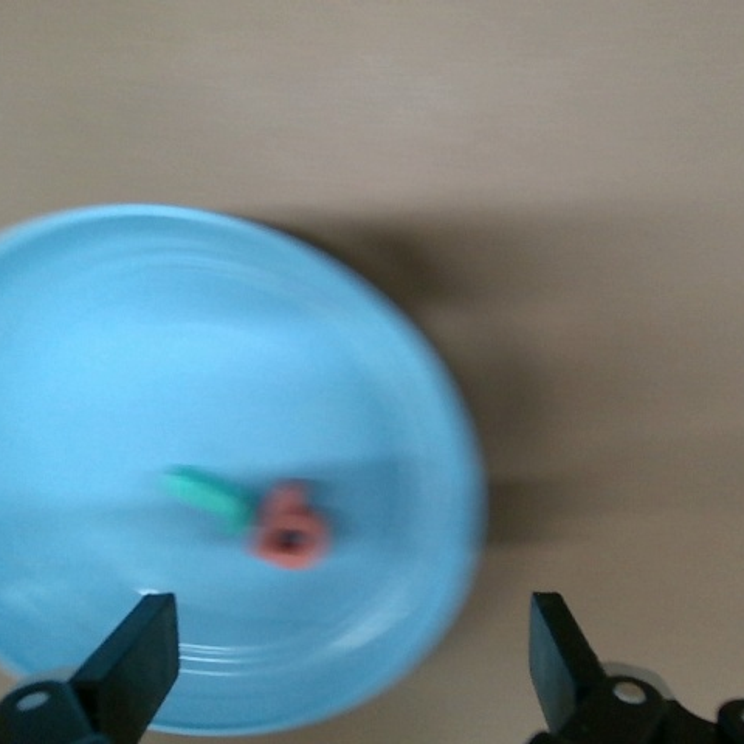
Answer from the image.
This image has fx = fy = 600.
the blue plate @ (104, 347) side-to-side offset relative to the gripper - left by 88 millimeters
fingertips to the blue plate along approach axis - 45 millimeters
